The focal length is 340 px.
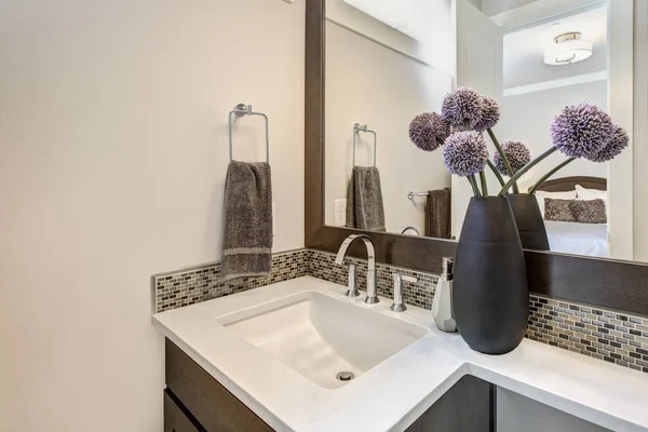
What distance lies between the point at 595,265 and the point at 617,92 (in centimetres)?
38

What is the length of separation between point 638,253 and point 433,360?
471 millimetres

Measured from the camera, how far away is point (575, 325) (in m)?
0.75

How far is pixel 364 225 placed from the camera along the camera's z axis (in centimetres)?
124

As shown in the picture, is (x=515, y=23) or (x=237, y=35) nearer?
(x=515, y=23)

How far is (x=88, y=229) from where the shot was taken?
2.86ft

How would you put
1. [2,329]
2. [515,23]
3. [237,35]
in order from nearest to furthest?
[2,329]
[515,23]
[237,35]

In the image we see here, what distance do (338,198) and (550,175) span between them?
696 mm

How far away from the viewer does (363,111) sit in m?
1.27

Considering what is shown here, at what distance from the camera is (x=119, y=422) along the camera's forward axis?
93 cm

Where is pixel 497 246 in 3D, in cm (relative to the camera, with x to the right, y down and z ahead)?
(37, 7, 73)

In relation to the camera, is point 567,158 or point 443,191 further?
point 443,191

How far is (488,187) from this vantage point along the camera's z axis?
2.92 ft

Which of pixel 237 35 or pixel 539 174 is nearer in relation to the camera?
pixel 539 174

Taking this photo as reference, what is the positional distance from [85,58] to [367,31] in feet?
3.01

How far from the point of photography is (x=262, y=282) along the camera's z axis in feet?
4.09

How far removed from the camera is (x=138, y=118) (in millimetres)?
943

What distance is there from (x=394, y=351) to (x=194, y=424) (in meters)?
0.54

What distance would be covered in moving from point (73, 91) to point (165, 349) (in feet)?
2.38

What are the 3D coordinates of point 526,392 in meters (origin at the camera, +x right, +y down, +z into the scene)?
(0.37, 0.33, 0.63)

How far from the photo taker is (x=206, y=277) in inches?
43.4

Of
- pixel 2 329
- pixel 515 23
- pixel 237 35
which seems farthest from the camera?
pixel 237 35

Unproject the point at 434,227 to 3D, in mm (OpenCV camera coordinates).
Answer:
(335, 34, 1037)
